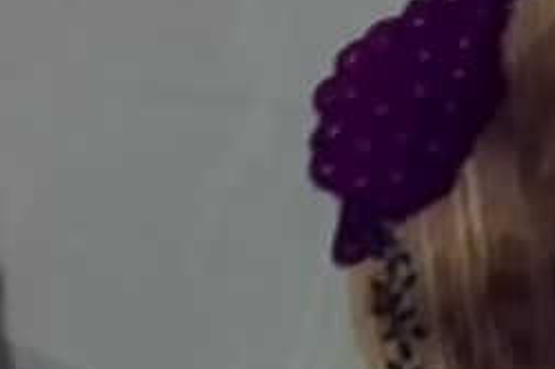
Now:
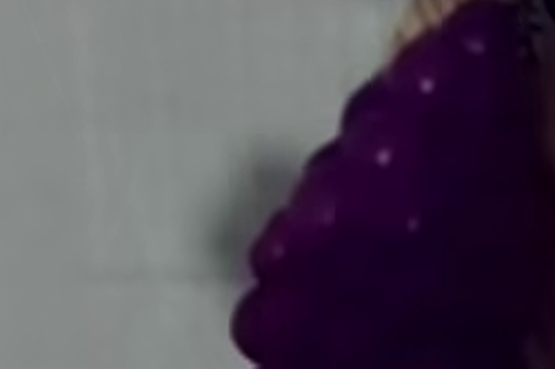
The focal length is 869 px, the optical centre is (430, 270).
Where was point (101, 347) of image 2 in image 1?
[204, 147]
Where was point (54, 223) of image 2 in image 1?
[202, 62]
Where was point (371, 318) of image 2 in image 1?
[389, 100]
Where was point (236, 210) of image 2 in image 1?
[325, 72]
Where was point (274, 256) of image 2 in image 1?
[349, 60]
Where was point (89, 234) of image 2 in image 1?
[225, 73]
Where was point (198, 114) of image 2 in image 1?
[320, 13]
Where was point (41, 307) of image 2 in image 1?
[171, 116]
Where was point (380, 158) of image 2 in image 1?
[418, 25]
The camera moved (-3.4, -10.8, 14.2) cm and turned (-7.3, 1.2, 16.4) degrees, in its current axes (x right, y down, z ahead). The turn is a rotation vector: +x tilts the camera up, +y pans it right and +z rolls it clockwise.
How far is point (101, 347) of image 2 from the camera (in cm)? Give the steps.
Same point in image 1: (204, 147)
Lens distortion: too large to triangulate
Estimated depth: about 28.1 cm
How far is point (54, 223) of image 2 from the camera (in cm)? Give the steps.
Same point in image 1: (202, 62)
Lens distortion: too large to triangulate
Estimated depth: about 27.6 cm
